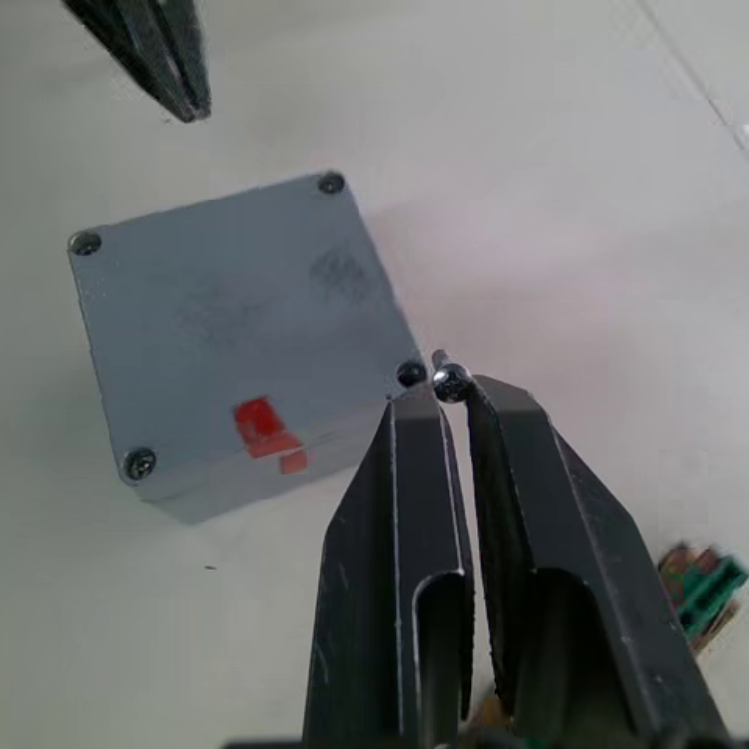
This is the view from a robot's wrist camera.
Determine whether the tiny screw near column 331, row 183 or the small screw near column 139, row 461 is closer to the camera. The small screw.
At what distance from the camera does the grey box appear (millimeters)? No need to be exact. 153mm.
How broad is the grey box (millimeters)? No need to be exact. 76mm.
